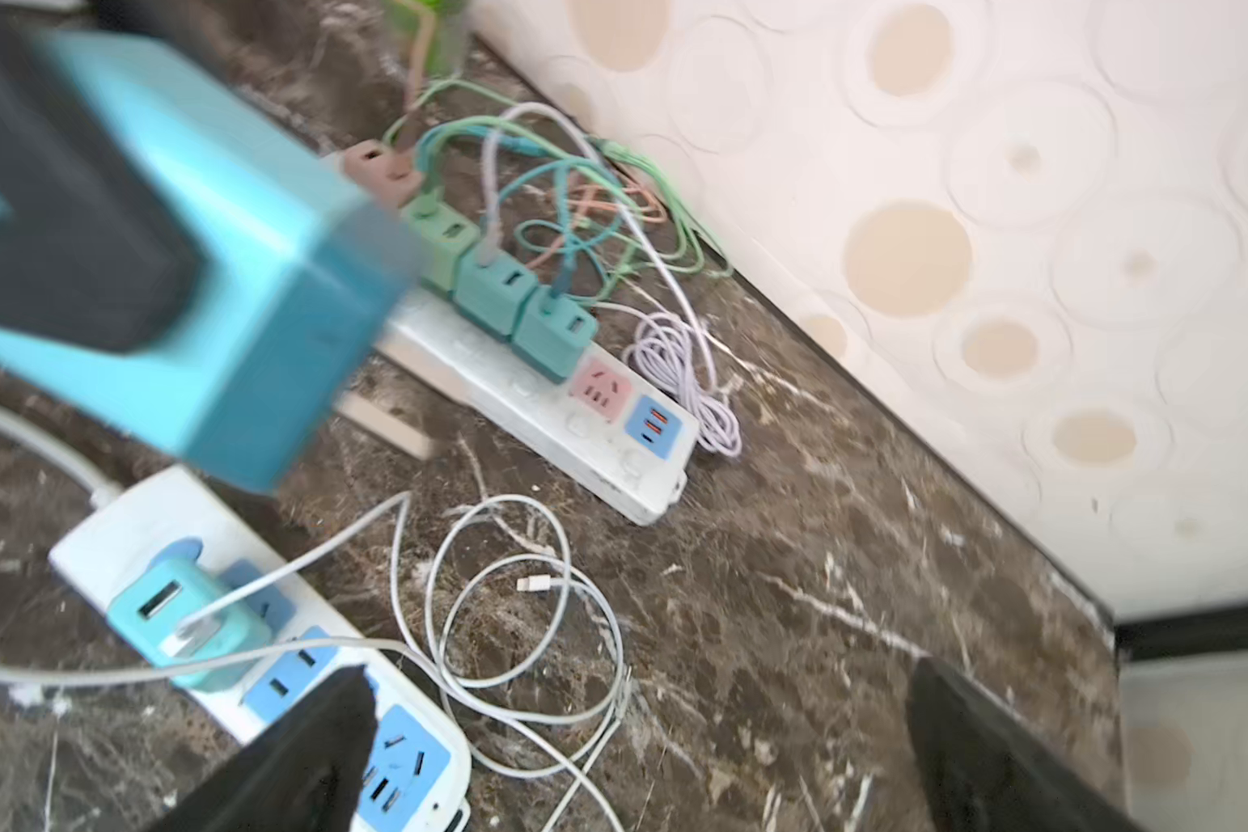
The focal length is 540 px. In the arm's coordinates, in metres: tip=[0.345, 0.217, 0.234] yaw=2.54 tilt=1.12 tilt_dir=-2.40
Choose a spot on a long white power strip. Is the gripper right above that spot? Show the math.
Long white power strip: at (169, 517)
Going straight down, the gripper lands at: (457, 747)
Offset right in the image ≈ -0.135 m
Offset up in the image ≈ 0.073 m
Image right, in the arm's axes = (cos(yaw), sin(yaw)) = (cos(2.54), sin(2.54)) = (-0.824, 0.566)
Image up, in the arm's axes = (-sin(yaw), cos(yaw)) = (-0.566, -0.824)
Move = offset right × image right + offset up × image up = -0.135 × (-0.824, 0.566) + 0.073 × (-0.566, -0.824) = (0.070, -0.137) m
Target = tip + move = (0.345, 0.217) + (0.070, -0.137) = (0.415, 0.080) m
Length of the move = √(0.070² + (-0.137)²) = 0.154 m
Lined up (within 0.02 m)? 0.154 ≥ 0.02, so no
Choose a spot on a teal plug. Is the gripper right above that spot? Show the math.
Teal plug: at (552, 335)
Going straight down, the gripper lands at: (457, 747)
Offset right in the image ≈ 0.010 m
Offset up in the image ≈ 0.185 m
Image right, in the arm's axes = (cos(yaw), sin(yaw)) = (cos(2.54), sin(2.54)) = (-0.824, 0.566)
Image up, in the arm's axes = (-sin(yaw), cos(yaw)) = (-0.566, -0.824)
Move = offset right × image right + offset up × image up = 0.010 × (-0.824, 0.566) + 0.185 × (-0.566, -0.824) = (-0.113, -0.147) m
Target = tip + move = (0.345, 0.217) + (-0.113, -0.147) = (0.232, 0.070) m
Length of the move = √((-0.113)² + (-0.147)²) = 0.185 m
Lined up (within 0.02 m)? 0.185 ≥ 0.02, so no
